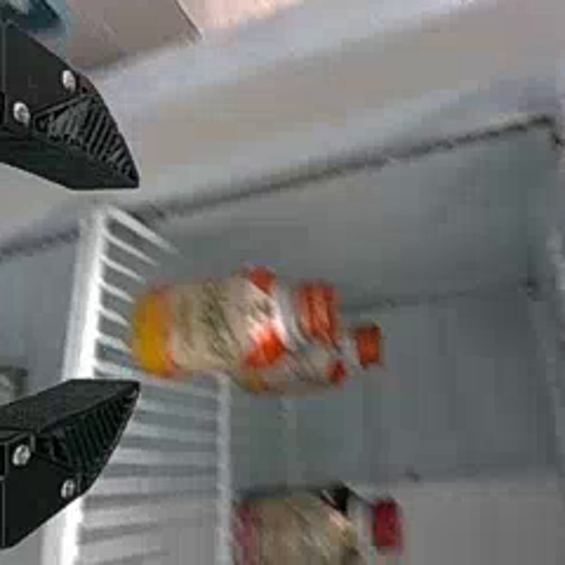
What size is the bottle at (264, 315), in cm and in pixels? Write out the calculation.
Real size ≈ 13.3 cm
Endpoints: (132, 338), (336, 304)
Size in the image = √((336 − 132)² + (338 − 304)²) = 207 px
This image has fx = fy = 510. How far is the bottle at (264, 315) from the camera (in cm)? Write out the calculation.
Depth = focal length × real size ÷ size in the image = 510 × 13.3 ÷ 207 = 32.8 cm
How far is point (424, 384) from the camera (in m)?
0.55
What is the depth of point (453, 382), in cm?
54.4
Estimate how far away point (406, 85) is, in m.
0.26
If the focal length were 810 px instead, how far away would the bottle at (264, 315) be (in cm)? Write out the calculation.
Depth = focal length × real size ÷ size in the image = 810 × 13.3 ÷ 207 = 52.0 cm
